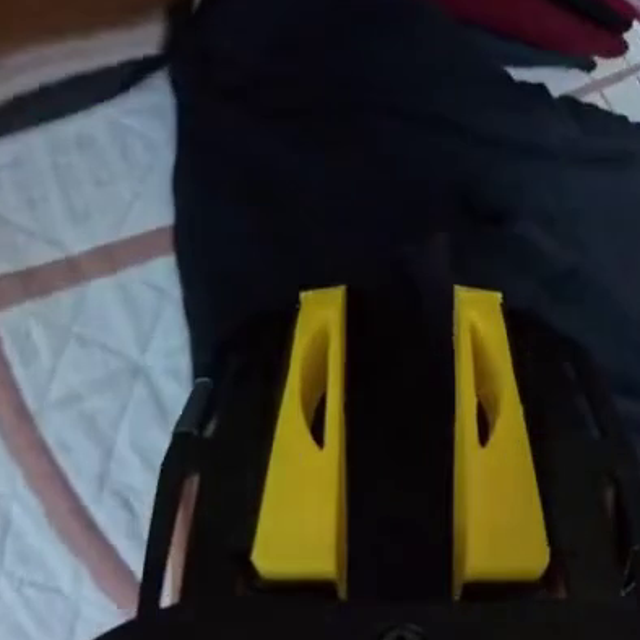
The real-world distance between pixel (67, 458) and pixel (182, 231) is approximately 88 mm.
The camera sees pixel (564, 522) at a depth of 63 mm.
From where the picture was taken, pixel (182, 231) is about 162 mm away.
